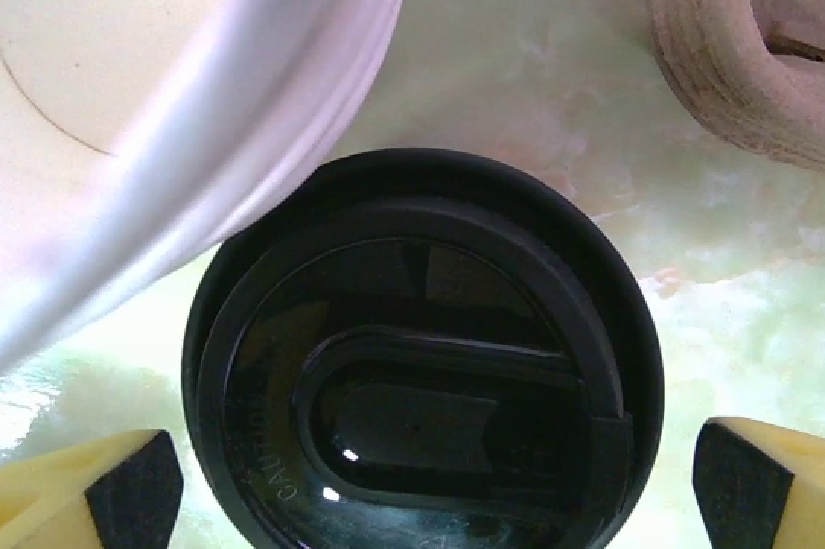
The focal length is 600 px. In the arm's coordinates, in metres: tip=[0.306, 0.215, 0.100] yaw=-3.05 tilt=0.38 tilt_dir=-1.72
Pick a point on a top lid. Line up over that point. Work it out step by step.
Top lid: at (423, 370)
Spot straight below the gripper: (426, 405)
Gap right in the image ~ 0.000 m
Gap up in the image ~ 0.007 m
Image right, in the arm's axes = (cos(yaw), sin(yaw)) = (cos(-3.05), sin(-3.05)) = (-0.996, -0.091)
Image up, in the arm's axes = (-sin(yaw), cos(yaw)) = (0.091, -0.996)
Move = gap right * image right + gap up * image up = 0.000 * (-0.996, -0.091) + 0.007 * (0.091, -0.996) = (0.001, -0.007) m
New position = tip + move = (0.306, 0.215) + (0.001, -0.007) = (0.307, 0.208) m
Distance to move = sqrt(0.001**2 + (-0.007)**2) = 0.007 m
Lined up before moving (within 0.02 m)? 0.007 < 0.02, so yes
